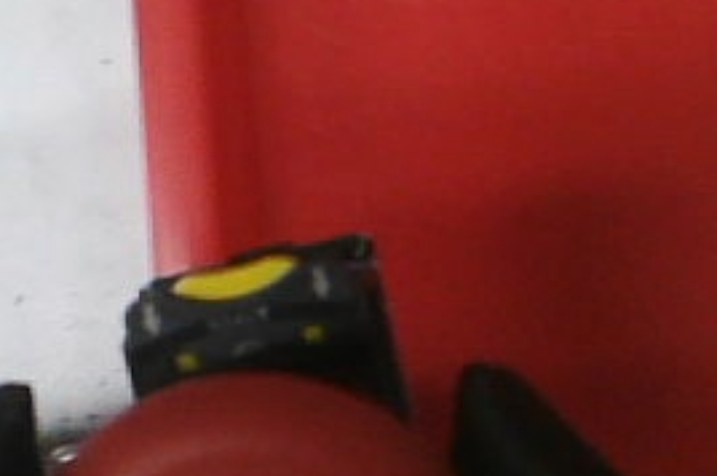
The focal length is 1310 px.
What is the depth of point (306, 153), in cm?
29.3
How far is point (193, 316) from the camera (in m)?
0.109
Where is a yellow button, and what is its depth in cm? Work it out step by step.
Pixel: (239, 279)
Opposite edges: (180, 293), (295, 267)
Size in the image = √((295 - 180)² + (293 - 267)²) = 118 px
Actual size ≈ 1.0 cm
Depth = focal length · actual size / size in the image = 1310 · 1.0 / 118 = 11.1 cm
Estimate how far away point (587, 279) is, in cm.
28.9
